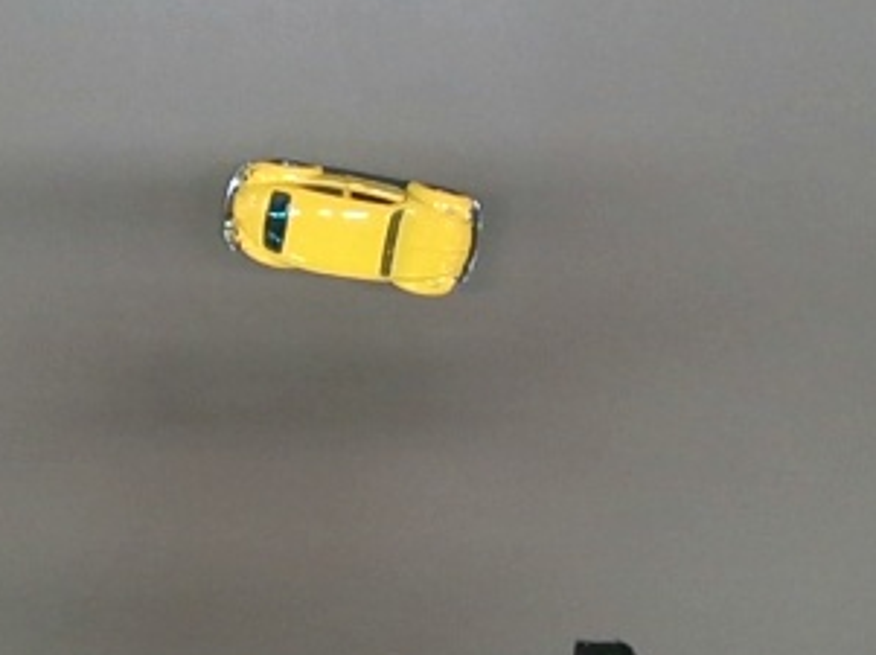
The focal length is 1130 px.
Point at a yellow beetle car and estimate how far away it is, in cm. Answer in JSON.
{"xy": [321, 219], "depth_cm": 48.1}
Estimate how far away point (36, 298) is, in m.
0.52
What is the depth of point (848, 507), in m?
0.54
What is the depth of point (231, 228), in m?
0.50
